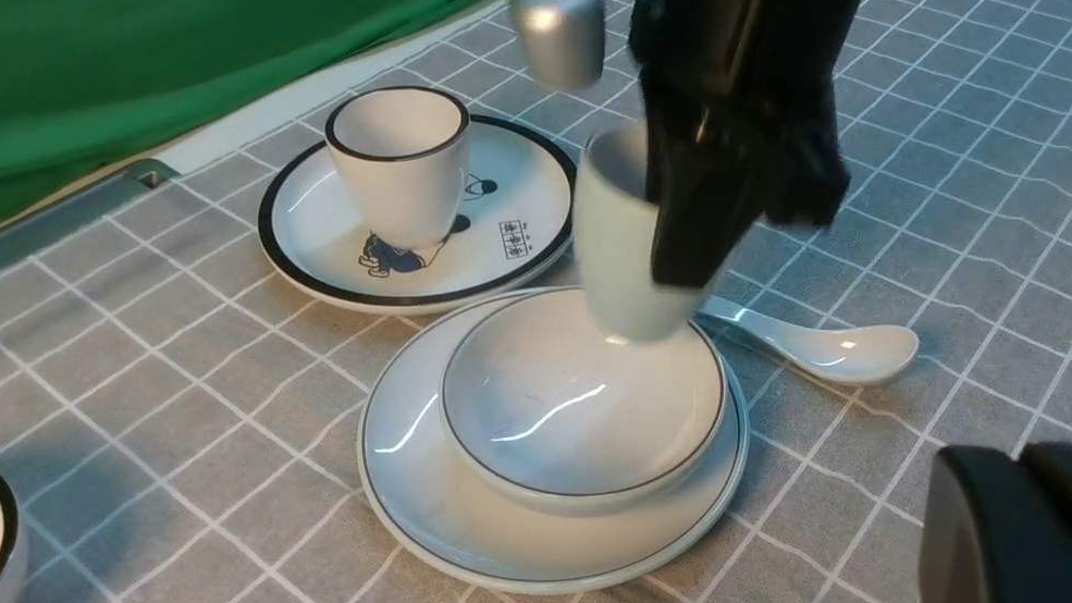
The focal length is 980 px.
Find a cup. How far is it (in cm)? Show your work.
Pixel: (395, 130)
Endpoints: (397, 87), (397, 248)
Apparent span = 248 − 87 = 161 px
True span ≈ 9.2 cm
Distance from the camera = focal length × true span ÷ apparent span = 980 × 9.2 ÷ 161 = 56.0 cm
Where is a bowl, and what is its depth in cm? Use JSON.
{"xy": [583, 413], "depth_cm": 47.9}
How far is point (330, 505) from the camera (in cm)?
44.9
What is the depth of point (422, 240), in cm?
57.1
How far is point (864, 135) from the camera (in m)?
0.69
